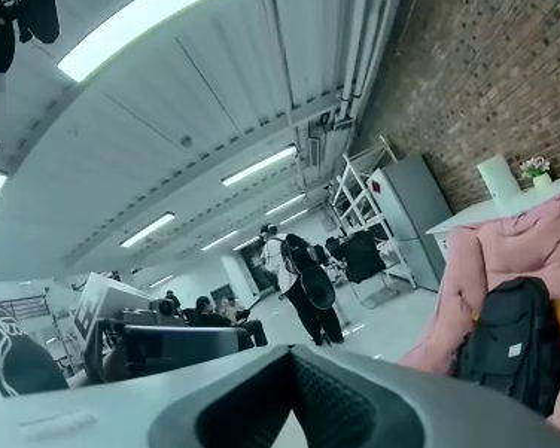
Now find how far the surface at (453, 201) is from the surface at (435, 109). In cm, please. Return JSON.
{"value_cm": 97.7}
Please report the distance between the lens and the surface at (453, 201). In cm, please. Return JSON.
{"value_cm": 201.5}
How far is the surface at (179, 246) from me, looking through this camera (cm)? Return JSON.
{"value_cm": 428.1}
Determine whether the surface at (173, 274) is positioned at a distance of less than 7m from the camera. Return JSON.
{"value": true}
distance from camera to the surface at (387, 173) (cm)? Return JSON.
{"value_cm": 217.0}
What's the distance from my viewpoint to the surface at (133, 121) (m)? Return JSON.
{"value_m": 1.863}
